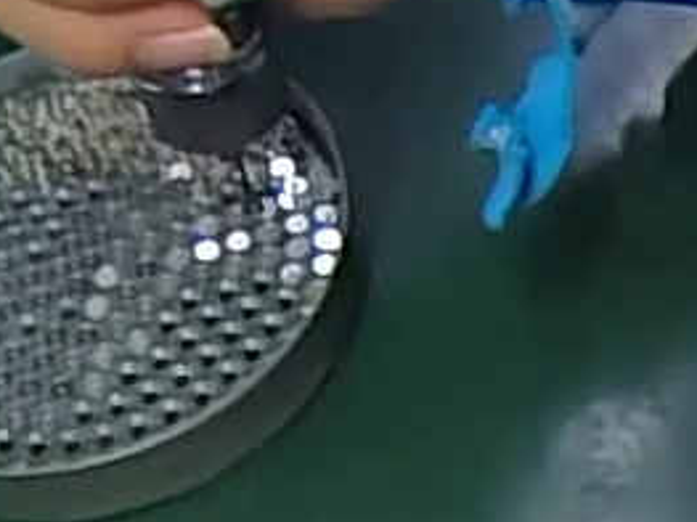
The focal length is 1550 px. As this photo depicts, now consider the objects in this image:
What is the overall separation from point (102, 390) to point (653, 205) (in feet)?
0.454

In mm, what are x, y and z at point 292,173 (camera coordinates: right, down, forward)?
(-12, -19, 338)

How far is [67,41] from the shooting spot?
0.252 meters

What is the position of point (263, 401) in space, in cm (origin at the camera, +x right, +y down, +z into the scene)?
(-1.6, 2.8, 30.8)

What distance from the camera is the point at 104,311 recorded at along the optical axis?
32.6 centimetres

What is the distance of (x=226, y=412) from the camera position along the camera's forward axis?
0.307 m

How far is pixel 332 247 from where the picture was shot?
328mm

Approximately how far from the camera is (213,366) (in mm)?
314

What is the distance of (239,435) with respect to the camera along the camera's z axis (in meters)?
0.309

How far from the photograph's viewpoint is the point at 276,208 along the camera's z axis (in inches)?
13.12

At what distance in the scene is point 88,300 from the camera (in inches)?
12.95

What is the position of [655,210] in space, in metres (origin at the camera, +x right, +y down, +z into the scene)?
(0.074, -0.012, 0.366)

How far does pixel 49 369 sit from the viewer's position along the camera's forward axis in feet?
1.053
